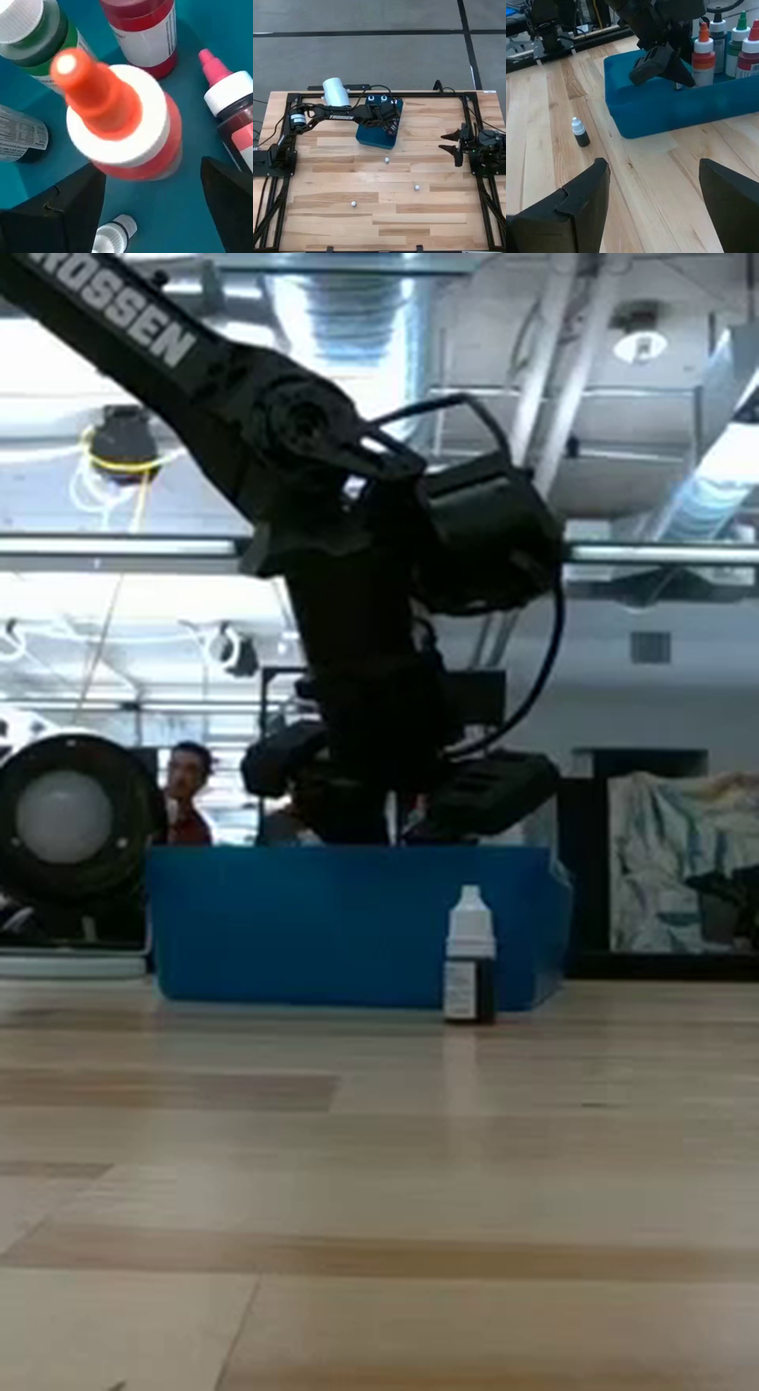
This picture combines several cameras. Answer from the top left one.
**how far should the hand go to the side and up or down to be in front of the orange-tipped red bottle located at (x=118, y=120)**
1 centimetre left / 4 centimetres up

